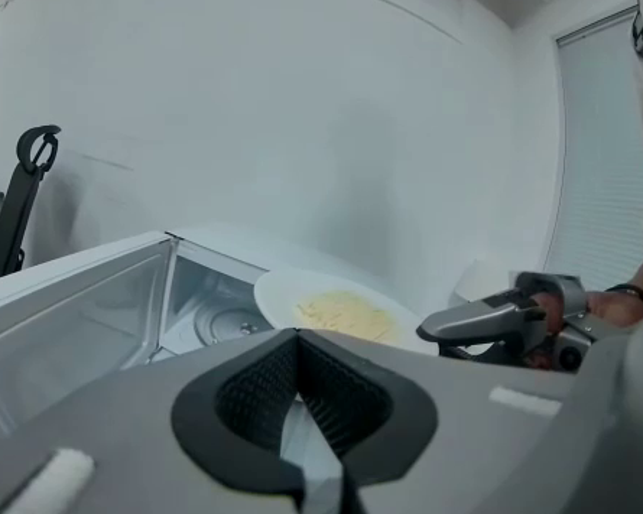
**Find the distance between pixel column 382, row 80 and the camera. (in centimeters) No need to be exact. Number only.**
67

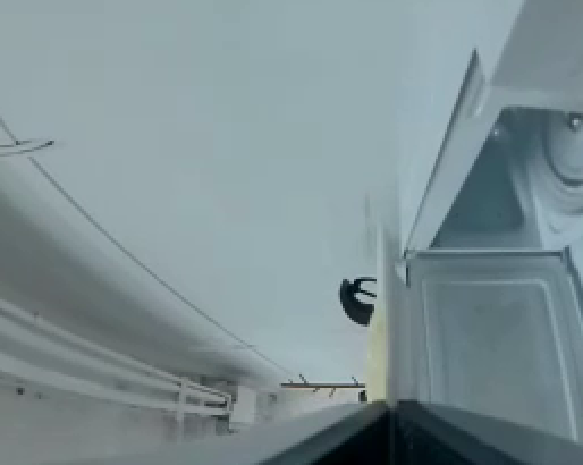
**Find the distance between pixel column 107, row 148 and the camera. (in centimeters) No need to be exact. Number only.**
103

